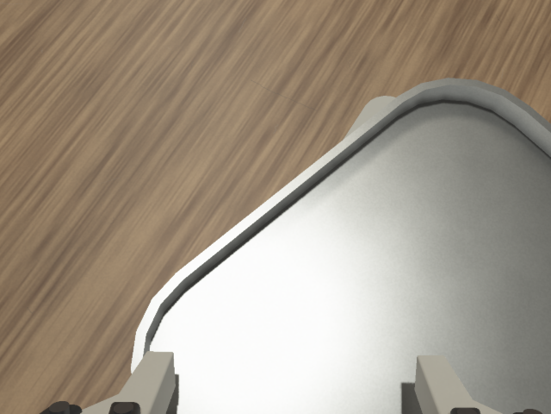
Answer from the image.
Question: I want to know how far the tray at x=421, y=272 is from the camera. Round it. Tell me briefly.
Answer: It's roughly 8 inches from the lens.

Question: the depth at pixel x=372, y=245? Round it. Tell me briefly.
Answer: Depth: 8 inches.

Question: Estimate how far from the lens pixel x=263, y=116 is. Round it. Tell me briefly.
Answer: 9 inches.

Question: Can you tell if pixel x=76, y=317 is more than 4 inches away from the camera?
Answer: Yes.

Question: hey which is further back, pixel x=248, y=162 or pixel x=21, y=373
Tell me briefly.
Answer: Pixel x=248, y=162, I'd say.

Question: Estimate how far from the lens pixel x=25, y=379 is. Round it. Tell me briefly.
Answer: The camera is 7 inches from pixel x=25, y=379.

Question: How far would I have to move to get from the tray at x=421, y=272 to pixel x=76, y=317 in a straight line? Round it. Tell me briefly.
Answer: Just about 5 inches.

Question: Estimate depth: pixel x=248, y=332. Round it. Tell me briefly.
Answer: The camera is 8 inches from pixel x=248, y=332.

